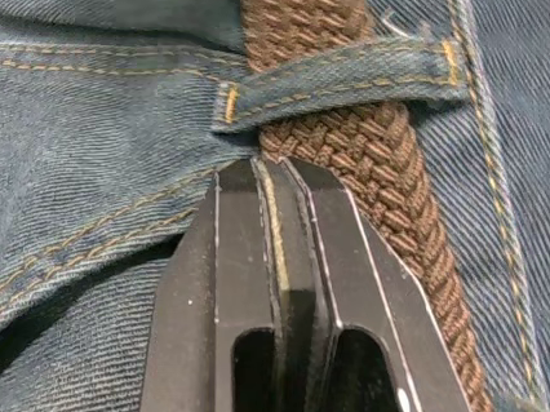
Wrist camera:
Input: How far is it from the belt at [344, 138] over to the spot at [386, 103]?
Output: About 1.0 cm.
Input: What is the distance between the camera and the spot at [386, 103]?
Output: About 9.4 cm.
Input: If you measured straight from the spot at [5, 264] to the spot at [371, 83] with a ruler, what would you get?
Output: About 7.4 cm.
